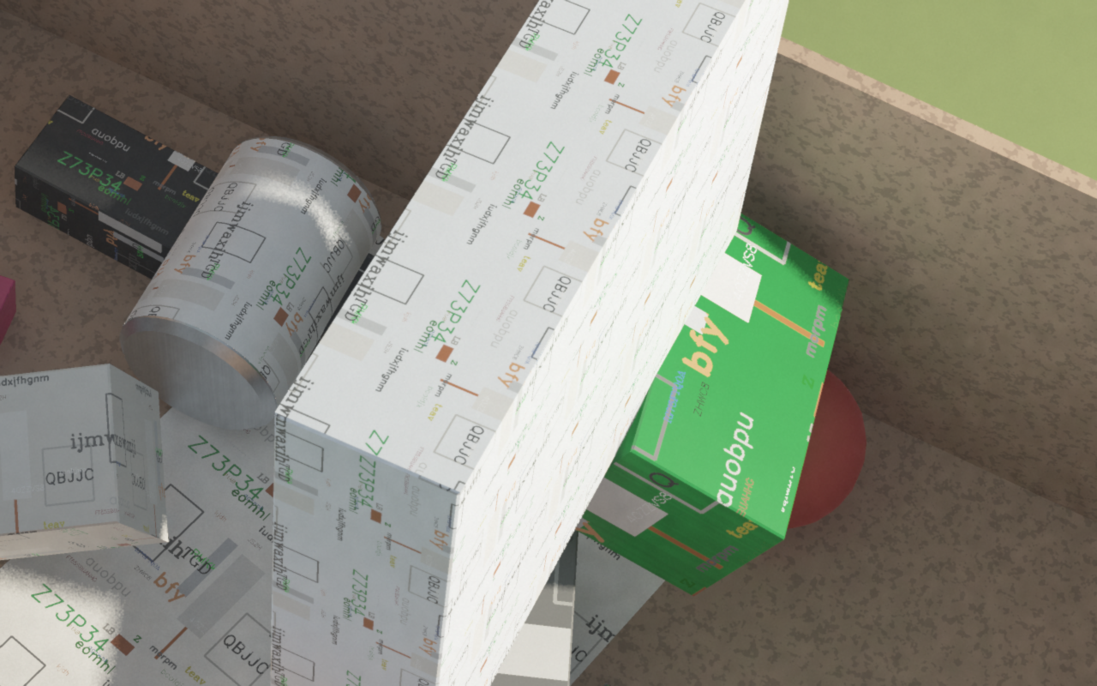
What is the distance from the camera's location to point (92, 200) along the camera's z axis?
48.04 inches

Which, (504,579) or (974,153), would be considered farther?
(974,153)

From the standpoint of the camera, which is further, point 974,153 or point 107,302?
point 107,302

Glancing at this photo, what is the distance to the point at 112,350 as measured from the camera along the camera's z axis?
1227 mm

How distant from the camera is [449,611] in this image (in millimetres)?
864

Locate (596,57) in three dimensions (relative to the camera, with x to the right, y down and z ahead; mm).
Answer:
(16, -92, 911)

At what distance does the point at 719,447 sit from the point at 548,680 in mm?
116

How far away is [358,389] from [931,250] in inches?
15.33

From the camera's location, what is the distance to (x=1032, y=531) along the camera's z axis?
1251mm

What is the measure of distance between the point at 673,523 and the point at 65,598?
0.27m

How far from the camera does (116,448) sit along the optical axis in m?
1.06

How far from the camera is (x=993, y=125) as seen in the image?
253.7cm

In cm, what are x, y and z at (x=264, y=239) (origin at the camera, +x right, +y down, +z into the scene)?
(-11.9, -4.3, 117.9)

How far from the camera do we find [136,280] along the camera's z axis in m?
1.25

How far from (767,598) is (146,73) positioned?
373mm

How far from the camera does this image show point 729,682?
1194 millimetres

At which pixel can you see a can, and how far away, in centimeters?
[251,283], 116.9 centimeters

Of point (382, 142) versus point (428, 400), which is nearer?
point (428, 400)
